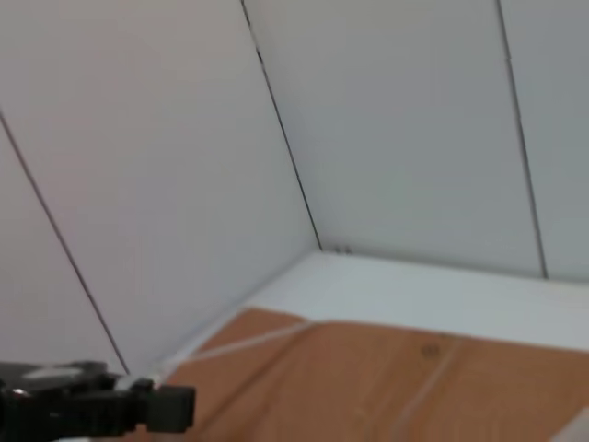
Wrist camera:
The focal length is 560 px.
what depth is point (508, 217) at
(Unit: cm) Approximately 70.5cm.
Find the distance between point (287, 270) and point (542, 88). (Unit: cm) Roughly 54.9cm.
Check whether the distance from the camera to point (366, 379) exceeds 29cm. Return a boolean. true
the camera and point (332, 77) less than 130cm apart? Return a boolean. true
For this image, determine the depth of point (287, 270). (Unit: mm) 1010mm from the camera.
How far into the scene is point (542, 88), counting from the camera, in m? Estimated at 0.598m.
